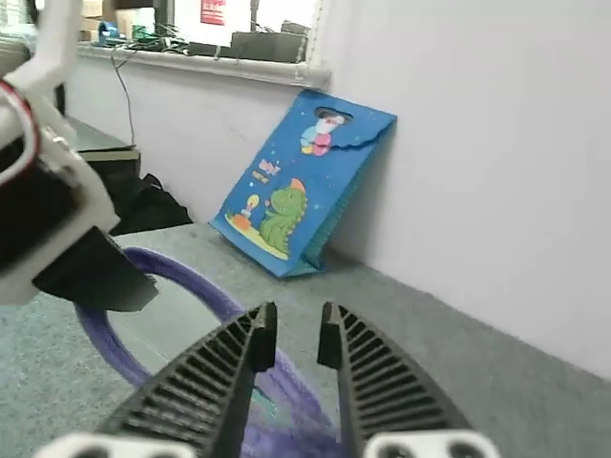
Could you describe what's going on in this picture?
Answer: A robot's black gripper fingers point toward a purple loop near another white and black arm, while a blue cartoon-printed bag leans against a white wall on a grey surface.
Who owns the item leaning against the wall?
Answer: I can't tell who owns it from the photo.
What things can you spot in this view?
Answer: I can see a blue bag with cartoon pictures, a purple loop, black gripper fingers, part of a white and black robot arm, a grey surface, and a windowsill with clutter on it.
Would a ruler show the gift bag near 305,181 as wider than 10 cm? Return JSON.
Answer: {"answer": true}
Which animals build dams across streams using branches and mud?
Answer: Beavers build dams across streams using branches and mud.
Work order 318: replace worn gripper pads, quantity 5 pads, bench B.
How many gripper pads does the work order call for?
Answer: 5 pads
